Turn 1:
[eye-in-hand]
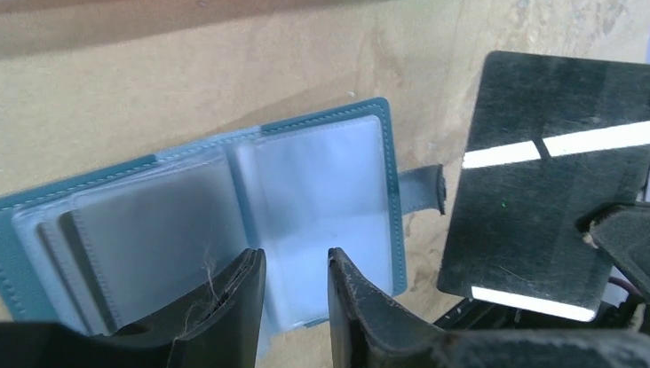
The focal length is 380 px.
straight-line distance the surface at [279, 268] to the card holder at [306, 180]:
4.2 cm
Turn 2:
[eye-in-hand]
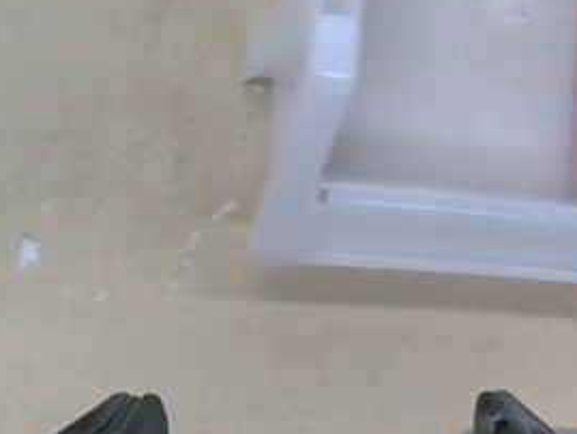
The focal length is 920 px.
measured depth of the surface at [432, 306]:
28.3 cm
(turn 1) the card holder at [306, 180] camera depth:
15.5 cm
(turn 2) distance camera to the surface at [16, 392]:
25.2 cm
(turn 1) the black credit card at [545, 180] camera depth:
12.4 cm
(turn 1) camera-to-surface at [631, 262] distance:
11.9 cm
